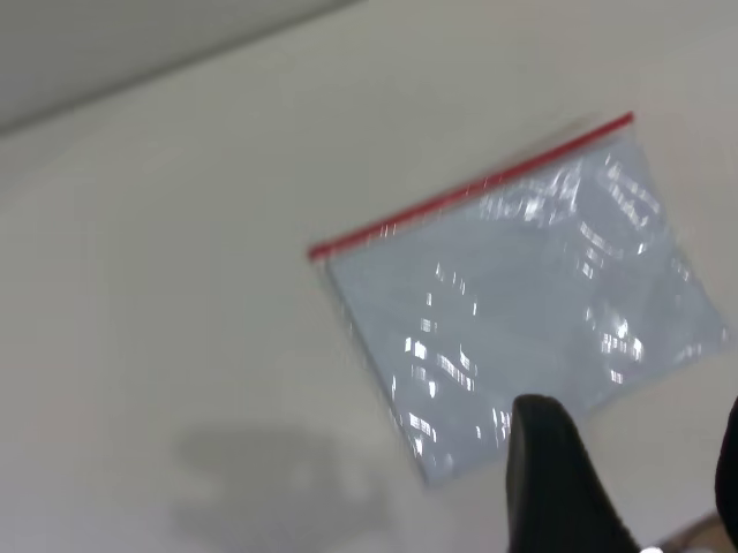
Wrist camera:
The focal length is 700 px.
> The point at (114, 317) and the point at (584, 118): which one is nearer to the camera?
The point at (114, 317)
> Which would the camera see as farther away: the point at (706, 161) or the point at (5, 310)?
The point at (706, 161)
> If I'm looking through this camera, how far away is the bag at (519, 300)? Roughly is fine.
Approx. 56 centimetres
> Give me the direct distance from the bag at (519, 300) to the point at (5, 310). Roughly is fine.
Approx. 38 centimetres
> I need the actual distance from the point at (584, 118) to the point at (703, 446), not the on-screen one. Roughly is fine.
Approx. 28 centimetres
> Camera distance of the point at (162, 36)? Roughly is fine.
Approx. 53 centimetres
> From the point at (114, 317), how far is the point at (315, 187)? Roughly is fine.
Approx. 18 centimetres
